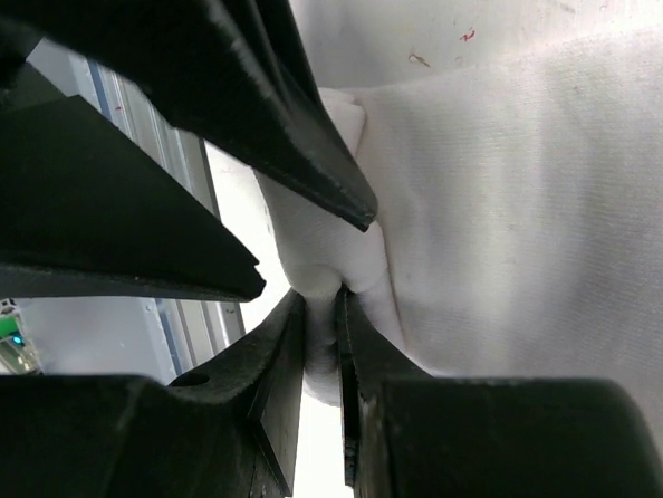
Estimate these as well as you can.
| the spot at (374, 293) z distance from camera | 0.139 m |
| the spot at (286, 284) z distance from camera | 0.188 m |
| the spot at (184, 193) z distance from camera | 0.118 m |
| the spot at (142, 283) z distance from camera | 0.091 m |
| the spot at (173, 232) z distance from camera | 0.105 m |
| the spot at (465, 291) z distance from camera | 0.130 m |
